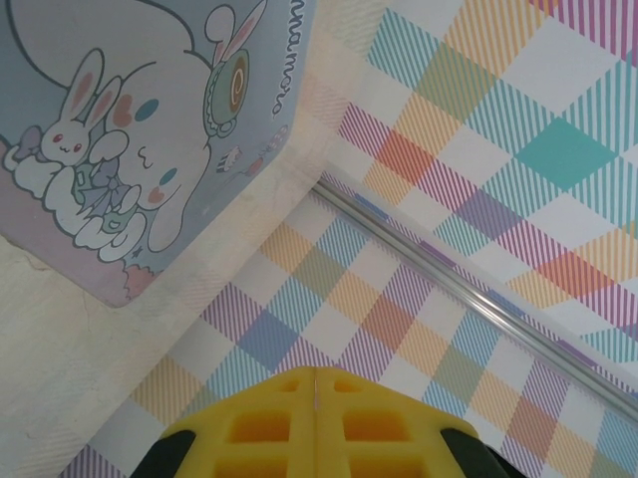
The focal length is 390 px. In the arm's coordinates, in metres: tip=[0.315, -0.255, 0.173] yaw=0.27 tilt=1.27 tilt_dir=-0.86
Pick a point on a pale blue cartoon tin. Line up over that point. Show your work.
Pale blue cartoon tin: pixel (141, 130)
Spot straight below the gripper: (53, 198)
Gap right in the picture ≈ 0.027 m
Gap up in the picture ≈ -0.011 m (measured parallel to the ground, though from here the point appears above the landing spot)
Picture right, in the arm's axes = (cos(yaw), sin(yaw)) = (cos(0.27), sin(0.27)) = (0.964, 0.267)
Picture up, in the arm's axes = (-sin(yaw), cos(yaw)) = (-0.267, 0.964)
Move = gap right × picture right + gap up × picture up = 0.027 × (0.964, 0.267) + (-0.011) × (-0.267, 0.964) = (0.029, -0.003) m
Goal = tip + move = (0.315, -0.255) + (0.029, -0.003) = (0.344, -0.258) m
Length of the move = √(0.029² + (-0.003)²) = 0.029 m
Already lined up (within 0.02 m)? 0.029 ≥ 0.02, so no
